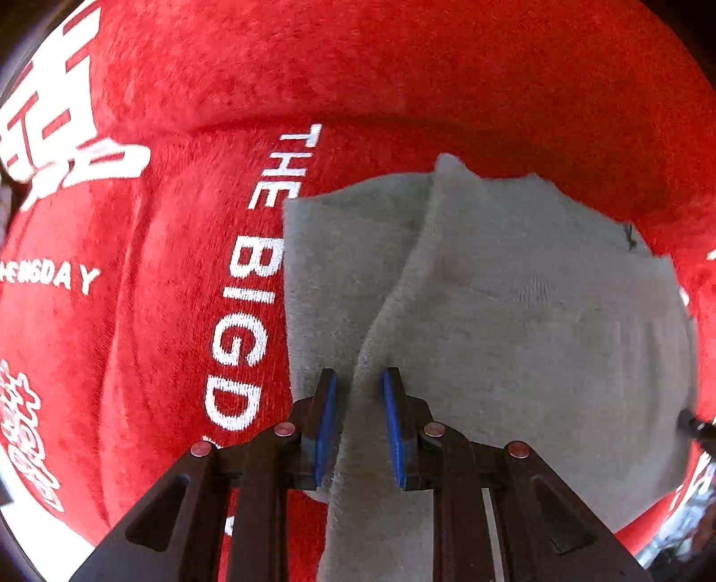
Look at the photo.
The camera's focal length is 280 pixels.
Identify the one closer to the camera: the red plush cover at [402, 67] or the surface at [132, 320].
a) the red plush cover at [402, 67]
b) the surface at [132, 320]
a
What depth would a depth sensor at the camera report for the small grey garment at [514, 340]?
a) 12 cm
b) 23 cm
a
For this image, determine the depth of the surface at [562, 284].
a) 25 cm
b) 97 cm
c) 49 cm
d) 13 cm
d
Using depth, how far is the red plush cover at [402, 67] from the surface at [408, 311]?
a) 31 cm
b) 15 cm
b
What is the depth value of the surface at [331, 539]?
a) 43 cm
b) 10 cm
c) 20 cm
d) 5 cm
b
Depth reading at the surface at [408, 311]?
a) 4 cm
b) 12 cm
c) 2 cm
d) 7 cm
b
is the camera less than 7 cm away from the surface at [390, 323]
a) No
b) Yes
a
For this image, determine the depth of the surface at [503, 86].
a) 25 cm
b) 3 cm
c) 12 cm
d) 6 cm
c
